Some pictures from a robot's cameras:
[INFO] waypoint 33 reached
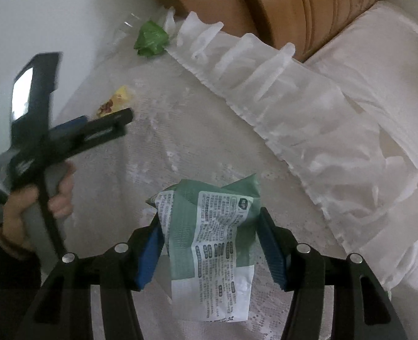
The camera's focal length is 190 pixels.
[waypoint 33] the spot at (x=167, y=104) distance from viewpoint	0.214 m
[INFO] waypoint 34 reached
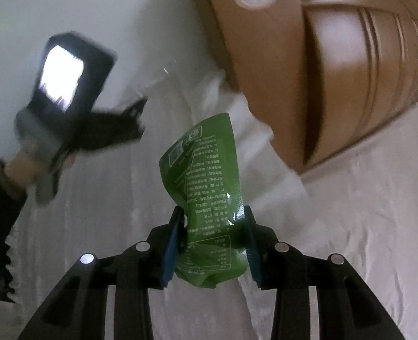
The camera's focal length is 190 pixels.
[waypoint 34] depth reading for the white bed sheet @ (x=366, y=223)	0.366 m
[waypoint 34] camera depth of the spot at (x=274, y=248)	0.076 m
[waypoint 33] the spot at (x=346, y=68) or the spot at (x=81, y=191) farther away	The spot at (x=346, y=68)
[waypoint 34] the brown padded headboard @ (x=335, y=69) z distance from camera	0.217 m
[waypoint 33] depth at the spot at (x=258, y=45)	0.187 m
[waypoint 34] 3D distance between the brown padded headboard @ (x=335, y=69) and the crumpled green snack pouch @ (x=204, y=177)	0.276 m
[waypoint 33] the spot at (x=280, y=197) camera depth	0.145 m
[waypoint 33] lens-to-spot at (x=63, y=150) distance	0.120 m
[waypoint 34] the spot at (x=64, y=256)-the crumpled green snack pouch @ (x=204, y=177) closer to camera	The crumpled green snack pouch @ (x=204, y=177)
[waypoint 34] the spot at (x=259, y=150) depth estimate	0.203 m
